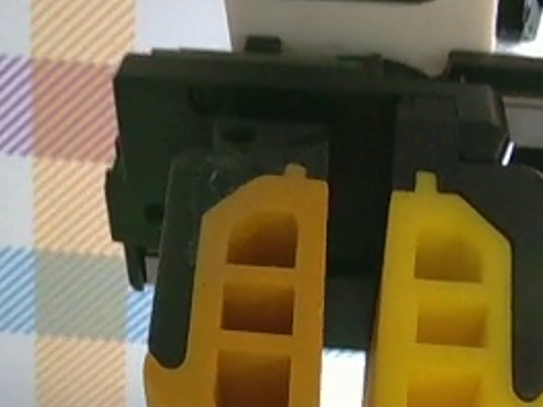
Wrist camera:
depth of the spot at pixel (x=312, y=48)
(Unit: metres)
0.163 metres.
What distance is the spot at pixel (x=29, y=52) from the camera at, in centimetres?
71.1 centimetres.
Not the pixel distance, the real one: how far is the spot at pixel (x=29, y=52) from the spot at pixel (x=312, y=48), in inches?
23.5 inches.
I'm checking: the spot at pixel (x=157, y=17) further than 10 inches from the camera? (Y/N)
Y.
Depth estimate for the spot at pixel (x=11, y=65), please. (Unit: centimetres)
71.4 centimetres.
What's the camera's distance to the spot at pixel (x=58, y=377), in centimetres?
80.1 centimetres.
